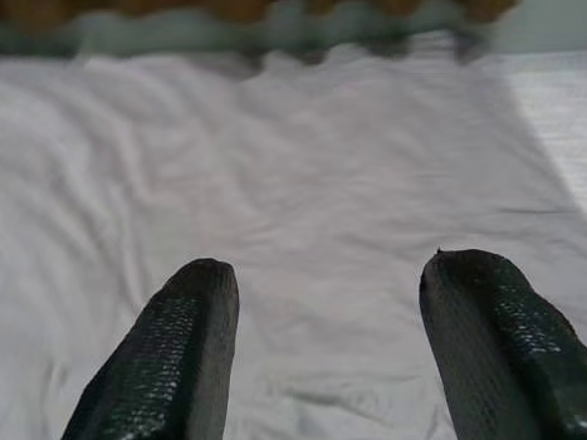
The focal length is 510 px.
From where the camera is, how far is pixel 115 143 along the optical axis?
71.8cm

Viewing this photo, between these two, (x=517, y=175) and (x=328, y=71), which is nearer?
(x=517, y=175)

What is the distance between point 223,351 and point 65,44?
103.4cm

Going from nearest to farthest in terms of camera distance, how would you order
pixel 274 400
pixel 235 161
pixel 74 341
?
pixel 274 400 < pixel 74 341 < pixel 235 161

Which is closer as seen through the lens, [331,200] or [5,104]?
[331,200]

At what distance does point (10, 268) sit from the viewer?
0.52m

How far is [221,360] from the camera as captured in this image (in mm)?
82

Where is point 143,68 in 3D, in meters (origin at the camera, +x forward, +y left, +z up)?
(0.910, 0.266, 0.269)

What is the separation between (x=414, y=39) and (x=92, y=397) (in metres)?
0.98

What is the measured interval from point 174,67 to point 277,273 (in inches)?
21.77

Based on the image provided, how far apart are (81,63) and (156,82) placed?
0.17 m

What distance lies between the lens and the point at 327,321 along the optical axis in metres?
0.45

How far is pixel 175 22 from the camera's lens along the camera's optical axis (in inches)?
36.89

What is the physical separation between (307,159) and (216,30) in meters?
0.41

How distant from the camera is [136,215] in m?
0.59

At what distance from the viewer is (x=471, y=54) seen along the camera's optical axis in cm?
90.5

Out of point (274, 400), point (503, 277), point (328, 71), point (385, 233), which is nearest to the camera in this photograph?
point (503, 277)

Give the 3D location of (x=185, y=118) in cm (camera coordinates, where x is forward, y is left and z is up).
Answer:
(77.7, 16.4, 15.3)

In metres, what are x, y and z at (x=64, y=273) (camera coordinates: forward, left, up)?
(0.508, 0.230, -0.054)

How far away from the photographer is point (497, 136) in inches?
27.71

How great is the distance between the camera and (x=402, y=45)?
0.94 metres

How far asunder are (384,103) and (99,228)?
0.46m
